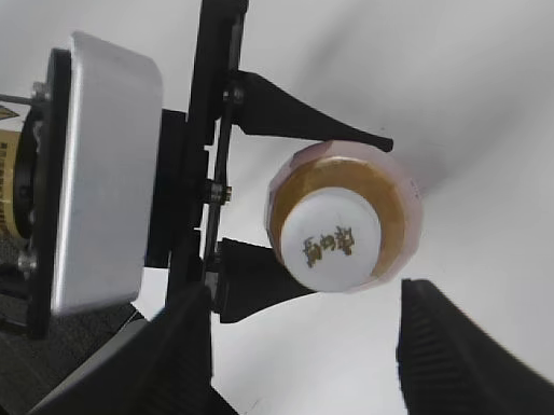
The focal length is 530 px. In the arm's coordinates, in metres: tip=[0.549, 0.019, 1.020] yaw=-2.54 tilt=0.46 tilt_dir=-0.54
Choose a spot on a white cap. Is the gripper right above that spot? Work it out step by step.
White cap: pixel (331, 230)
Spot straight below the gripper: (335, 285)
Offset right in the picture ≈ -0.002 m
Offset up in the picture ≈ 0.018 m
Picture right, in the arm's axes = (cos(yaw), sin(yaw)) = (cos(-2.54), sin(-2.54)) = (-0.824, -0.566)
Picture up, in the arm's axes = (-sin(yaw), cos(yaw)) = (0.566, -0.824)
Move = offset right × picture right + offset up × picture up = -0.002 × (-0.824, -0.566) + 0.018 × (0.566, -0.824) = (0.012, -0.014) m
Goal = tip + move = (0.549, 0.019) + (0.012, -0.014) = (0.561, 0.005) m
Distance to move = √(0.012² + (-0.014)²) = 0.018 m
Lined up (within 0.02 m)? 0.018 < 0.02, so yes
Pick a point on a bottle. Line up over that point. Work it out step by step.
Bottle: pixel (343, 208)
Spot straight below the gripper: (335, 285)
Offset right in the picture ≈ 0.002 m
Offset up in the picture ≈ 0.025 m
Picture right, in the arm's axes = (cos(yaw), sin(yaw)) = (cos(-2.54), sin(-2.54)) = (-0.824, -0.566)
Picture up, in the arm's axes = (-sin(yaw), cos(yaw)) = (0.566, -0.824)
Move = offset right × picture right + offset up × picture up = 0.002 × (-0.824, -0.566) + 0.025 × (0.566, -0.824) = (0.013, -0.022) m
Goal = tip + move = (0.549, 0.019) + (0.013, -0.022) = (0.562, -0.003) m
Distance to move = √(0.013² + (-0.022)²) = 0.026 m
Lined up already (within 0.02 m)? 0.026 ≥ 0.02, so no
